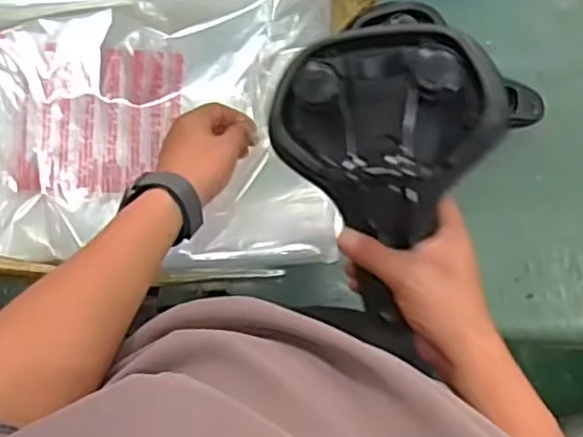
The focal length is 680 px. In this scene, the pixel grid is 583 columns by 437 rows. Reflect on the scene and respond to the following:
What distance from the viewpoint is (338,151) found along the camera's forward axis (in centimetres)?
58.8

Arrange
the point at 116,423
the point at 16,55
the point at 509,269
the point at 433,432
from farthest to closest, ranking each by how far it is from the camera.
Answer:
the point at 509,269, the point at 16,55, the point at 433,432, the point at 116,423

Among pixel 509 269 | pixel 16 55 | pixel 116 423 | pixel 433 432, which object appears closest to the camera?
pixel 116 423

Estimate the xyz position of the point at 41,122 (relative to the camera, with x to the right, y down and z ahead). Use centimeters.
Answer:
(-25.7, -9.8, 66.1)

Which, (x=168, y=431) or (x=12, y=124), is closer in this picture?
(x=168, y=431)

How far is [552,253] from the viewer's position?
87.7 centimetres

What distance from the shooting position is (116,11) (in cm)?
67.3

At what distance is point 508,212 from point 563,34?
0.23 metres

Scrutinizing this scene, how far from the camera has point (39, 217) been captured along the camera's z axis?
0.66 metres

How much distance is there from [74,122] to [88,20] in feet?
0.35

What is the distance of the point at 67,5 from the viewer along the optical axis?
70.6 cm

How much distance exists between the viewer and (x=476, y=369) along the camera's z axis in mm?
527

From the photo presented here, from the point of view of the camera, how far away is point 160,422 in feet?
0.90

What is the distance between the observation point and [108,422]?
0.27 m

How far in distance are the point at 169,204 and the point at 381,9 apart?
15.39 inches

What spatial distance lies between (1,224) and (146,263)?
0.21 meters

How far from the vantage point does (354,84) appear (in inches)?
23.34

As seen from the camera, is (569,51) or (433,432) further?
(569,51)

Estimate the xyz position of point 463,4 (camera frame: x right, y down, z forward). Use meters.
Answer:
(0.209, -0.266, 0.861)

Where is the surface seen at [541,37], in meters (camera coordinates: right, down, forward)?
(0.303, -0.226, 0.879)

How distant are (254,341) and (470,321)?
0.22 metres

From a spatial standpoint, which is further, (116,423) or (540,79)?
(540,79)

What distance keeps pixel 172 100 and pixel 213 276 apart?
0.19m
